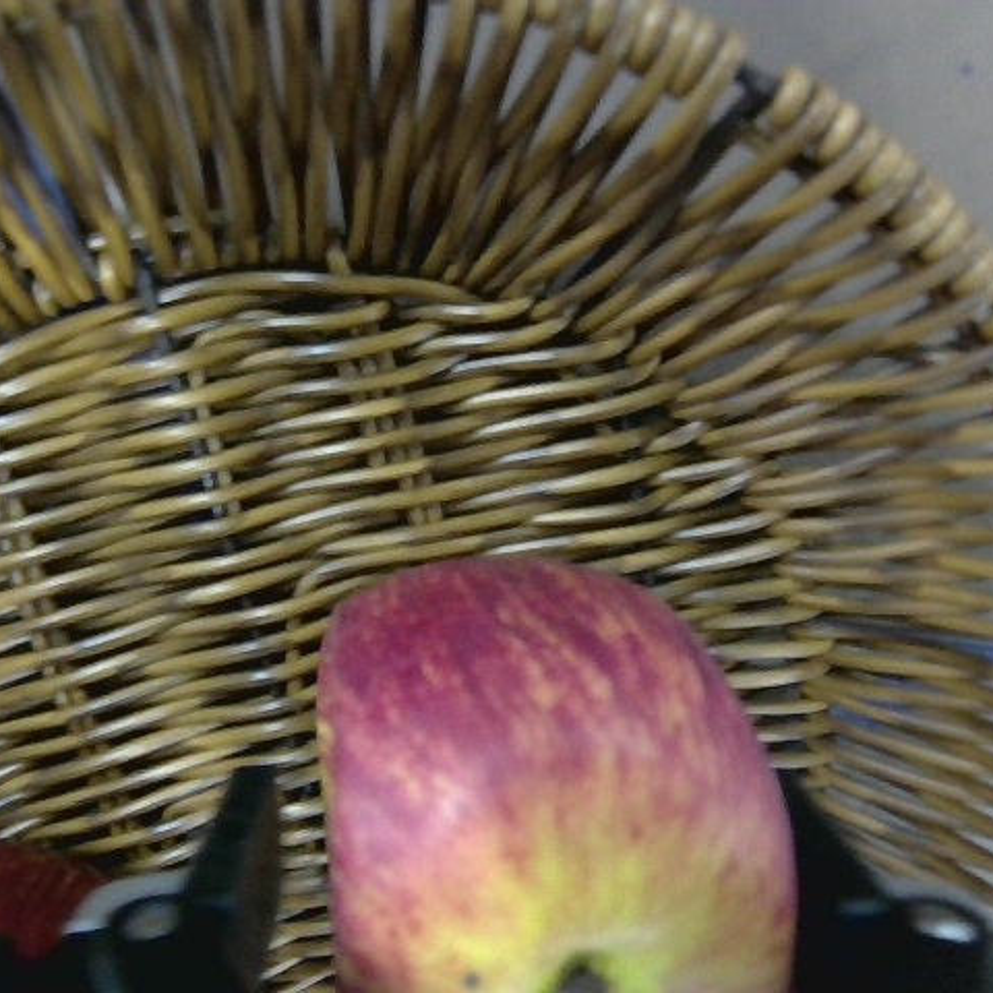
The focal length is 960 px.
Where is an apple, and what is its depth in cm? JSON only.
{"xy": [549, 785], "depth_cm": 10.0}
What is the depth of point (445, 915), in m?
0.099
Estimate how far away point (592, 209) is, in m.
0.128
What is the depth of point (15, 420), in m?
0.140
